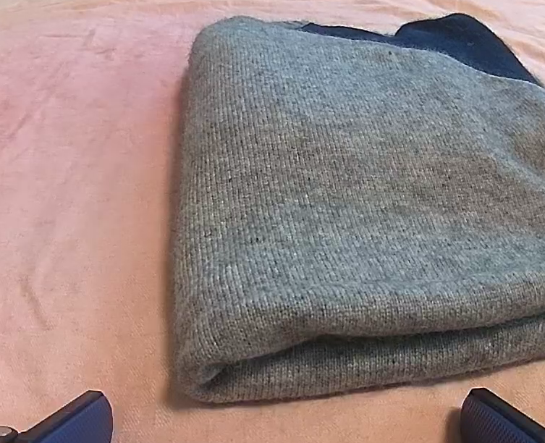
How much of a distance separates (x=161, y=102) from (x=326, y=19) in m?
0.21

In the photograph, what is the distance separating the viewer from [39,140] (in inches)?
10.96

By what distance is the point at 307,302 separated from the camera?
0.458 ft

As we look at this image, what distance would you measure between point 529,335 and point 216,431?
9.9 cm

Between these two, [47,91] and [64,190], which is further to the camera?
[47,91]

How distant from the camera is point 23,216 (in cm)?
22.2

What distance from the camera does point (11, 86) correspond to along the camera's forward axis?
349 mm

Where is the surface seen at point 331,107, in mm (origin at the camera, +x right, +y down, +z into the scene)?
(22, -44, 207)

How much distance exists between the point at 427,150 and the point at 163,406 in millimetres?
124

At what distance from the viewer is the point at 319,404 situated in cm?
14.7

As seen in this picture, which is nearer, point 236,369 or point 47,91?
point 236,369

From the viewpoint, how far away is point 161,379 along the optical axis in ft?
0.51

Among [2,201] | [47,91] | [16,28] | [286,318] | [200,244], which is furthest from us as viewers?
[16,28]

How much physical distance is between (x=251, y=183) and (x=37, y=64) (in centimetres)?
29.3

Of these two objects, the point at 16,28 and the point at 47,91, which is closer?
the point at 47,91

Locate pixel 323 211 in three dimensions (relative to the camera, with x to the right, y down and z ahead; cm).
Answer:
(1.6, -0.3, 16.7)

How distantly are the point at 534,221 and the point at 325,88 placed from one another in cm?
10.0

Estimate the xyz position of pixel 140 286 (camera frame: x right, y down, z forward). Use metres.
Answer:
(-0.047, 0.022, 0.187)

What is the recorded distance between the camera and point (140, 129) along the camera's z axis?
0.28 meters

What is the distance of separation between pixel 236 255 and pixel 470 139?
0.332 ft

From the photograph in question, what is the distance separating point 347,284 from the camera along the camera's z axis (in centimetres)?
14.4

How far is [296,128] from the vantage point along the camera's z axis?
194 mm

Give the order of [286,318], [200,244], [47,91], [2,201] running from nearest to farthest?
[286,318] < [200,244] < [2,201] < [47,91]
